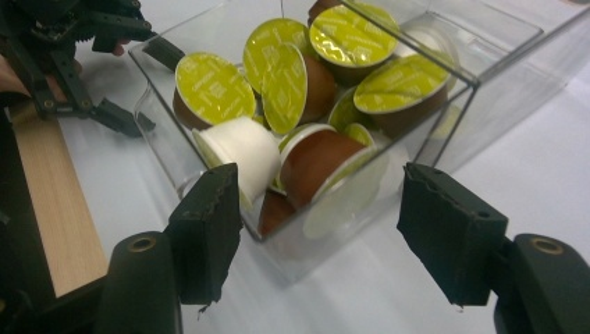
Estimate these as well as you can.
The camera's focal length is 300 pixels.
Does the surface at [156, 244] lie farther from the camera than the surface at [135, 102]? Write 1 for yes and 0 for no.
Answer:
0
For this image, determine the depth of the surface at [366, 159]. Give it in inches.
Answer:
about 5.0 in
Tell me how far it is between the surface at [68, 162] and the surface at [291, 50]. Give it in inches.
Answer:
about 9.6 in
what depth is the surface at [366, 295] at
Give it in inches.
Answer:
about 7.3 in
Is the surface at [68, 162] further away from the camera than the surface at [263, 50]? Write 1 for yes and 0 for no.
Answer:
1
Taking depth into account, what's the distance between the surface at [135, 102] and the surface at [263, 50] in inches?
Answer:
about 6.6 in
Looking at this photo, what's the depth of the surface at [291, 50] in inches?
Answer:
about 6.7 in
